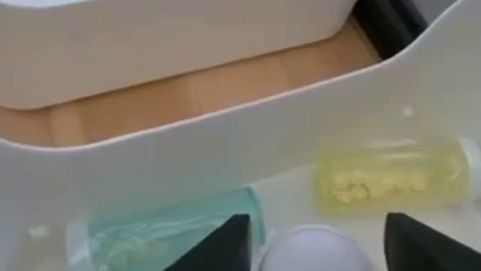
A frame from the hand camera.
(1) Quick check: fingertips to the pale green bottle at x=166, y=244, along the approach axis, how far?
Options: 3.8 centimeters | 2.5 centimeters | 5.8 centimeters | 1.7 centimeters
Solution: 3.8 centimeters
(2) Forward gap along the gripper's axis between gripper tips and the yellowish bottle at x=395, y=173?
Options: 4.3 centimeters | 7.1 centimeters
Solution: 7.1 centimeters
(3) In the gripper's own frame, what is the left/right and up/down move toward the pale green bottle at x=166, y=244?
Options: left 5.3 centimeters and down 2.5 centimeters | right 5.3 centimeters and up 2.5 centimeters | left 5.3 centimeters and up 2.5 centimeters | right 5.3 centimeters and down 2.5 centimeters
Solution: left 5.3 centimeters and down 2.5 centimeters
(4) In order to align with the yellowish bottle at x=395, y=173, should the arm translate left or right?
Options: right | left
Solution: right
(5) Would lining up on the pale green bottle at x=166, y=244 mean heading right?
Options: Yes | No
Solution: No
